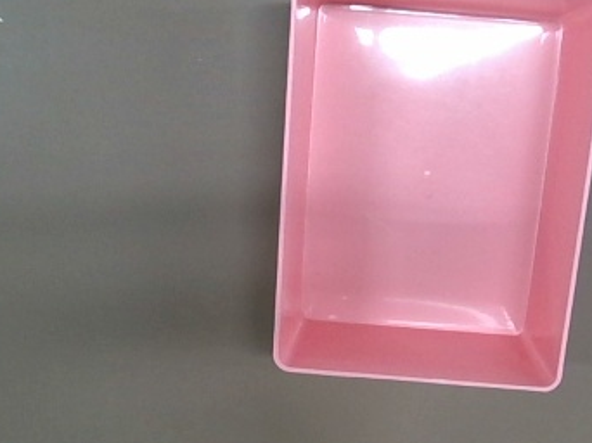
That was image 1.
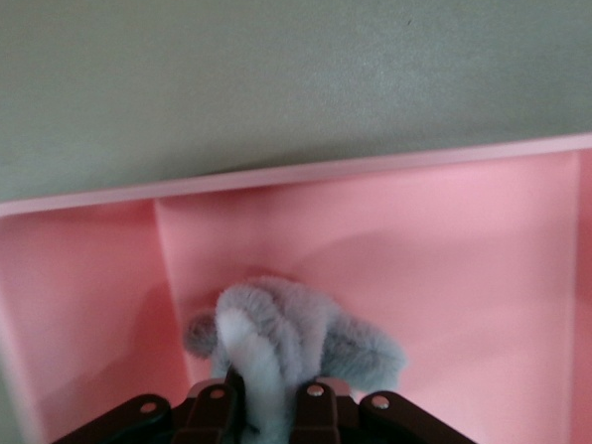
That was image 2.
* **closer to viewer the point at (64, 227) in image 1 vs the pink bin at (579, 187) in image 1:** The pink bin at (579, 187) in image 1.
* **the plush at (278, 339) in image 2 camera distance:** 0.138 meters.
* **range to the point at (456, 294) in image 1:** 0.634 meters.
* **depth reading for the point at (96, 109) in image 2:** 0.194 meters.
